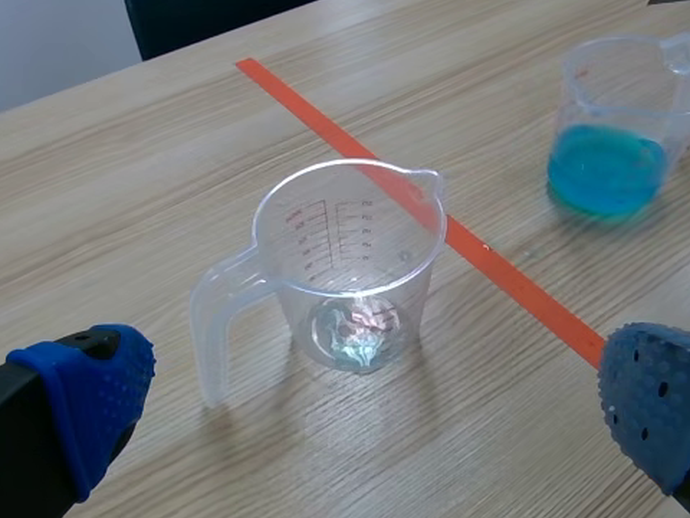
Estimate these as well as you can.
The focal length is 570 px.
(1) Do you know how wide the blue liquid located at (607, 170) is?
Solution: Roughly 2.8 inches
